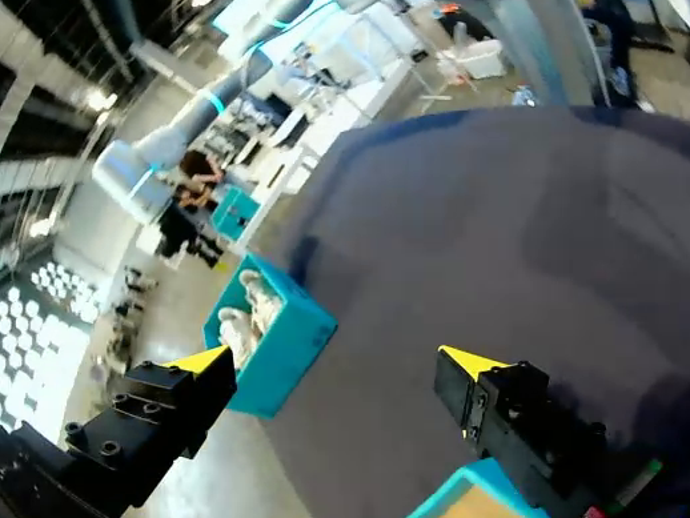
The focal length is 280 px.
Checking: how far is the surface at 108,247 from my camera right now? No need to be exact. 582 centimeters
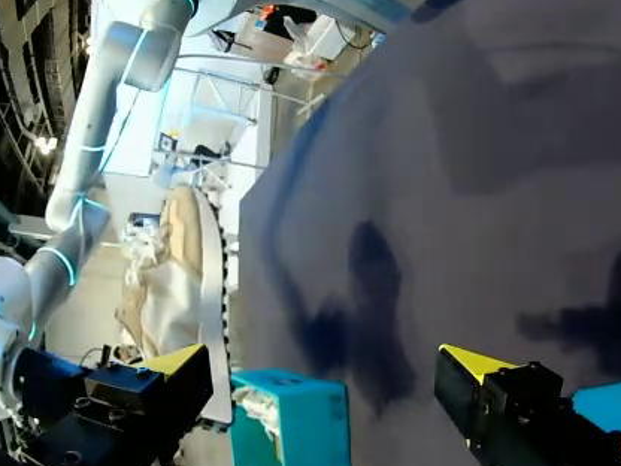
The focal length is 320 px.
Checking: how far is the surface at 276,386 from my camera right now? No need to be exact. 56 centimeters
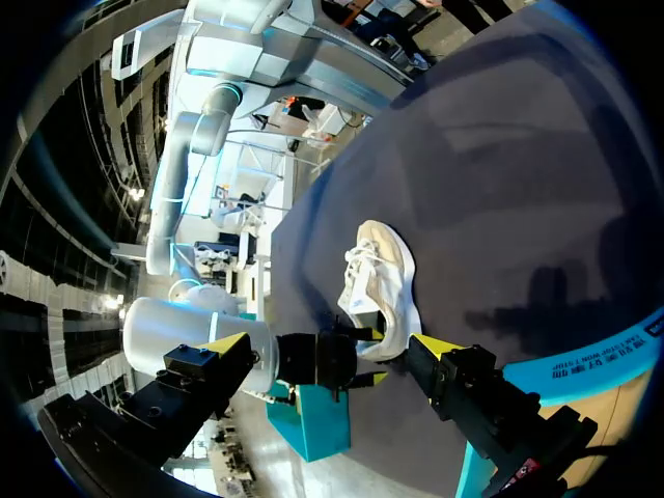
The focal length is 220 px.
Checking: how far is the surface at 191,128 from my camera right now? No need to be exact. 43 centimeters
